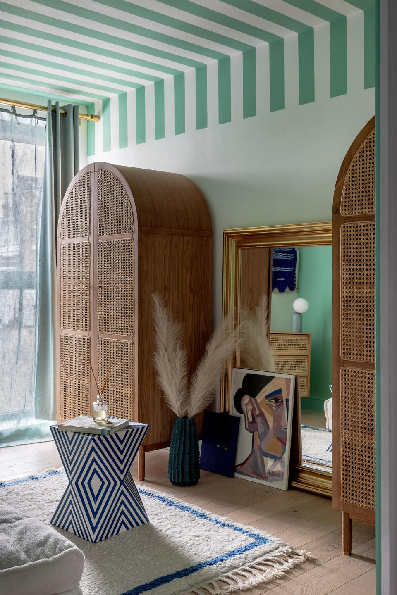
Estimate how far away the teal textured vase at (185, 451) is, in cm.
320.1
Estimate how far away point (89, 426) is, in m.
2.604
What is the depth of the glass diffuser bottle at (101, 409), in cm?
267.4
